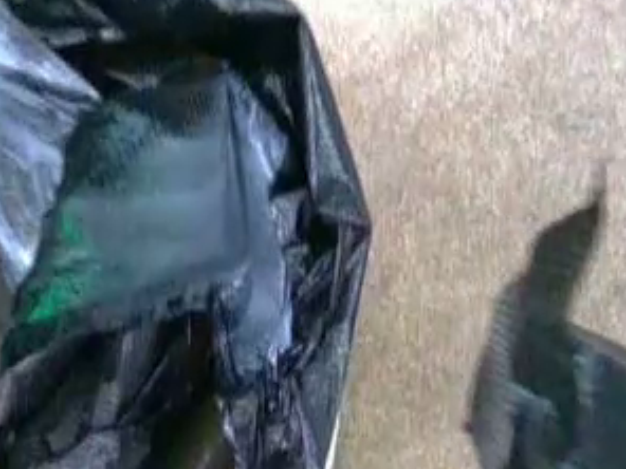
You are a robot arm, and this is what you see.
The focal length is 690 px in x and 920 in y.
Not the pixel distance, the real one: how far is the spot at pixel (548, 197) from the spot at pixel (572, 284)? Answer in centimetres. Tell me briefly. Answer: They're about 3.9cm apart.
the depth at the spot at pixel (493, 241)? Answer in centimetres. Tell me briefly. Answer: Approximately 41.3cm.
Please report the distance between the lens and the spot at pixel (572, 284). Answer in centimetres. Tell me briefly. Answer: Roughly 39.4cm.
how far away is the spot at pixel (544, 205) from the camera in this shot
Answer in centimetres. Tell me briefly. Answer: I'd say 41.0cm.
